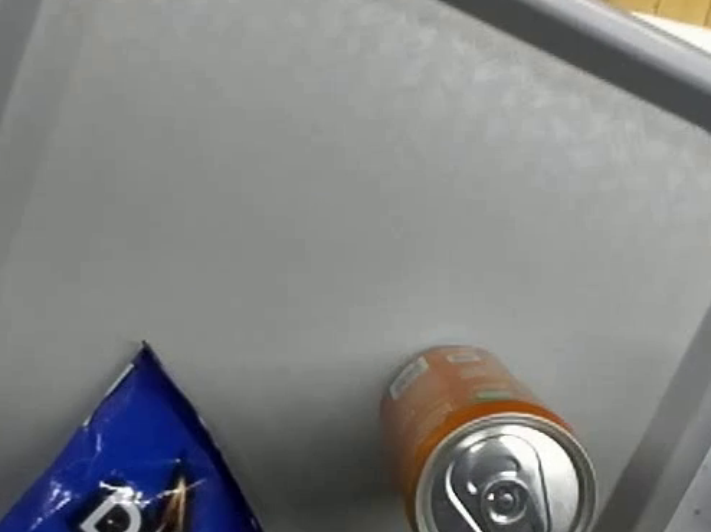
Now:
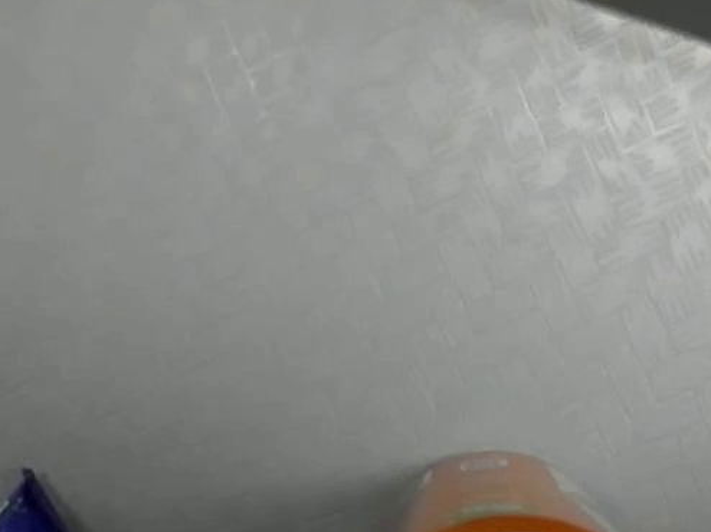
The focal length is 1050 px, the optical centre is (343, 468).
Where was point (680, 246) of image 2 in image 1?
[587, 219]
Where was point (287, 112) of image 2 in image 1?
[339, 105]
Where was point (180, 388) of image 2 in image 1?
[252, 291]
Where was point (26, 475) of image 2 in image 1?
[143, 345]
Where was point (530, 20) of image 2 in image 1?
[507, 60]
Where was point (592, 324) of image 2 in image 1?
[528, 265]
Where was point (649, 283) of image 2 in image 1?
[567, 242]
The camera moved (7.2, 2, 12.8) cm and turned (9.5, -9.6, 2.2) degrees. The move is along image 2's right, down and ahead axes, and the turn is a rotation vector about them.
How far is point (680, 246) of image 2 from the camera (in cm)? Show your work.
In image 1: (587, 219)
Lens distortion: small
Corrected for the turn = (587, 219) rotated by (-9.5, 9.6, -2.2) degrees = (766, 377)
Parallax in y = 377 − 246 = 131 px
Pixels from centre = 377 − 468 = -91 px
Depth = (focal length × move down − pixels from centre × move ahead) / parallax = (1050 × 2 − (-91) × 12.8) / 131 = (2100 − (-1164.8)) / 131 = 3264.8 / 131 = 24.9 cm
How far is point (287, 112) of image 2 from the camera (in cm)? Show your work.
In image 1: (339, 105)
Lens distortion: small
Corrected for the turn = (339, 105) rotated by (-9.5, 9.6, -2.2) degrees = (503, 285)
Parallax in x = 503 − 287 = 216 px
Pixels from centre = 503 − 343 = 160 px
Depth = (focal length × move right − pixels from centre × move ahead) / parallax = (1050 × 7.2 − 160 × 12.8) / 216 = (7560 − 2048) / 216 = 5512 / 216 = 25.5 cm
